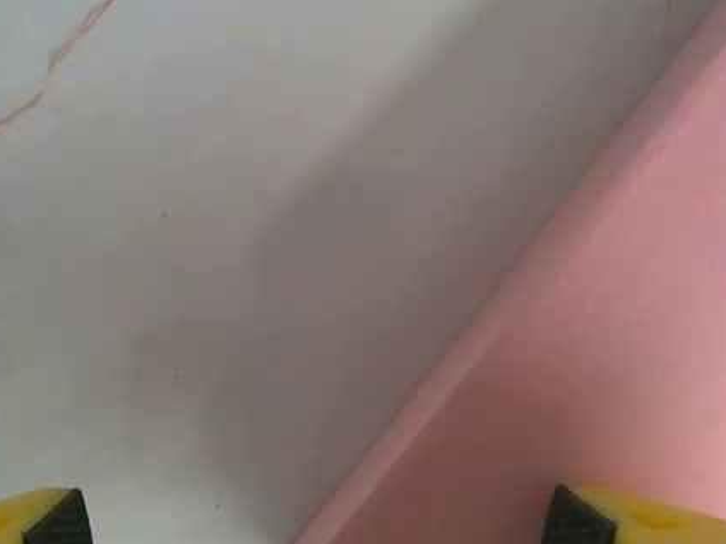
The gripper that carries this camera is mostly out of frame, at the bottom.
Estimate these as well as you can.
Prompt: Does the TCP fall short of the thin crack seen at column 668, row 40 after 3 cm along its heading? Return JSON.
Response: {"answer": true}

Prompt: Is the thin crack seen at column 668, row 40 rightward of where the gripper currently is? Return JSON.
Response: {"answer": true}

